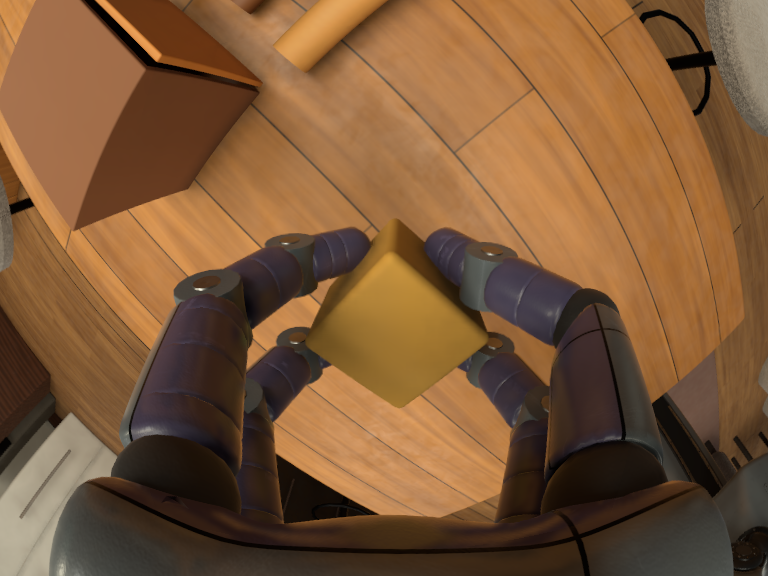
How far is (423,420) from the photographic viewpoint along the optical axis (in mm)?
574

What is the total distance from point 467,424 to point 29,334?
352.2 centimetres

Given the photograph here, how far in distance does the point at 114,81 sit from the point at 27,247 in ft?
8.53

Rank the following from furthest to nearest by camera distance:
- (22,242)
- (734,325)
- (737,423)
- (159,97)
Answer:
(737,423)
(22,242)
(734,325)
(159,97)

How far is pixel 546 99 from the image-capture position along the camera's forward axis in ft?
1.12

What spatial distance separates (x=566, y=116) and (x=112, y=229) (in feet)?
2.44

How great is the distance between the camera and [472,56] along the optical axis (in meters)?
0.33

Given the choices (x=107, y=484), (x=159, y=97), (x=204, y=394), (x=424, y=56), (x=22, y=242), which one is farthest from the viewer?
(x=22, y=242)

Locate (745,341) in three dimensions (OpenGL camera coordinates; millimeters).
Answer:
(2418, -358, -1275)

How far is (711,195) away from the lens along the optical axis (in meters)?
0.35

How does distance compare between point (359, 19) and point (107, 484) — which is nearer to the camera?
point (107, 484)

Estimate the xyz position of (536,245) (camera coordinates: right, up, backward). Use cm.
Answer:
(20.9, 5.8, -42.5)

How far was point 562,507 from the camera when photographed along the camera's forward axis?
37 mm

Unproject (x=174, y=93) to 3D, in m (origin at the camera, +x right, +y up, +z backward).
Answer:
(-0.187, 0.174, -0.223)

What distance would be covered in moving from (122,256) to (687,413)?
2.91 meters

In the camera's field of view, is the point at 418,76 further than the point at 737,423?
No

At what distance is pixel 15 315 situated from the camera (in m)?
1.70

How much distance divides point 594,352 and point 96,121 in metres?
0.35

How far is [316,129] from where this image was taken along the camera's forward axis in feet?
1.26

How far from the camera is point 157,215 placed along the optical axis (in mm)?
446

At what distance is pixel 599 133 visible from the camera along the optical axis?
35.1 cm

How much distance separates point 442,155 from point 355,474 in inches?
25.84
